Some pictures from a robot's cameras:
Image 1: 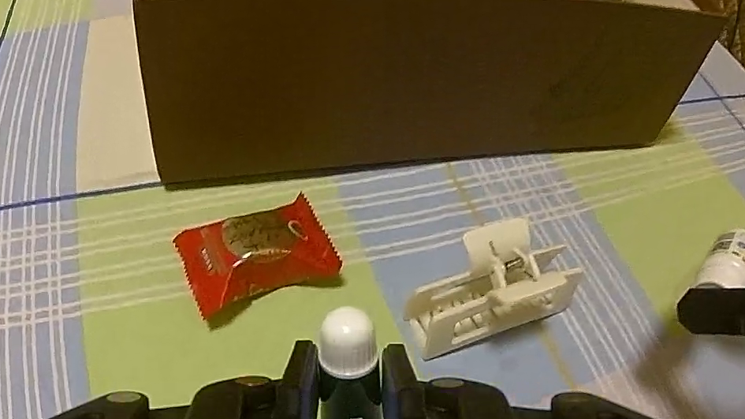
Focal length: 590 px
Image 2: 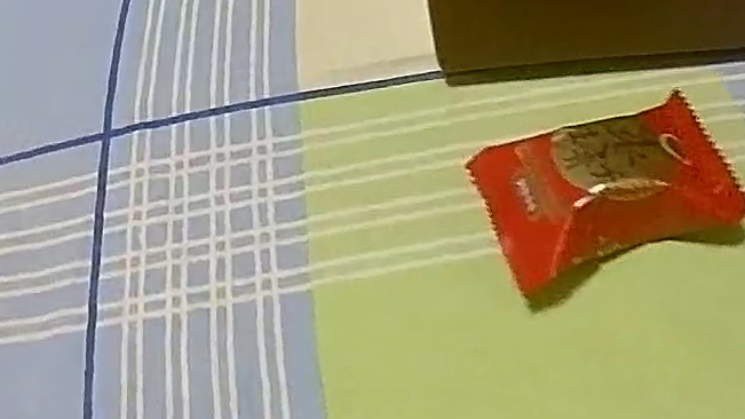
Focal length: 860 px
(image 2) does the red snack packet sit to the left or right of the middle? Right
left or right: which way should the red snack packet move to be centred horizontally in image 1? Right
